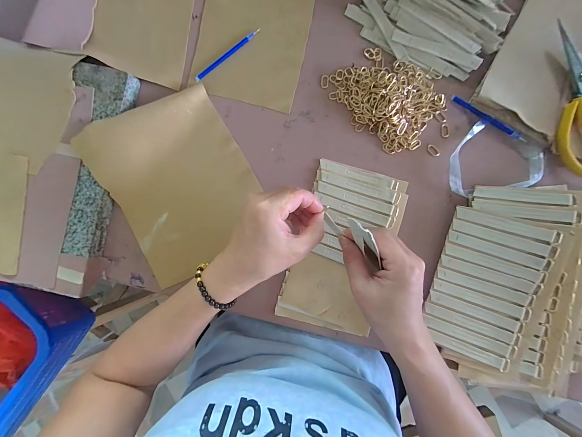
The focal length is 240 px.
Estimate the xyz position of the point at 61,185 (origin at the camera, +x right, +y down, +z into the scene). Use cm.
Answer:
(-29.3, -4.3, 31.3)

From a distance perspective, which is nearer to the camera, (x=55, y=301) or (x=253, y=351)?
(x=253, y=351)

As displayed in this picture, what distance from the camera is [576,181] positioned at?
310mm

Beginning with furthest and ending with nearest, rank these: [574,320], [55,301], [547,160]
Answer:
[55,301] > [547,160] > [574,320]

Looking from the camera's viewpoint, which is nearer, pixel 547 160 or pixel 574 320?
pixel 574 320

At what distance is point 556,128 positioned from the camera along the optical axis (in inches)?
12.20

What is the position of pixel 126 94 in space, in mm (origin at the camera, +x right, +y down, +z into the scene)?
(-217, -163, 323)

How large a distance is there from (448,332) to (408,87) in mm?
315

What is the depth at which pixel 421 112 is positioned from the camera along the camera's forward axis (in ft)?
1.064

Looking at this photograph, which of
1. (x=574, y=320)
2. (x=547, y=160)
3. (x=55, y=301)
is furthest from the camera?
(x=55, y=301)

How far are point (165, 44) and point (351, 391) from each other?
50.6 cm

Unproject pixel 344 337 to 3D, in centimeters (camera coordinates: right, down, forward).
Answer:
(7.3, 16.3, 33.4)

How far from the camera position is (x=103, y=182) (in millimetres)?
318

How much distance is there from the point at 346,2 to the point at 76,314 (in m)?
0.764

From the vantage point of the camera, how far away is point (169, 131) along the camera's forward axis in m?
0.324

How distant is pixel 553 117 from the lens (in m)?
0.313

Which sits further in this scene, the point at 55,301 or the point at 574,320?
the point at 55,301

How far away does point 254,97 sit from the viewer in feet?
1.104

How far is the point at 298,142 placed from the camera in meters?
0.335

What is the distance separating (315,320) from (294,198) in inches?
7.22

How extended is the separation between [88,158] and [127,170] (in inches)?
1.89

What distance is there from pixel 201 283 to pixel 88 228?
0.188m

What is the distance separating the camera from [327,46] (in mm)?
335
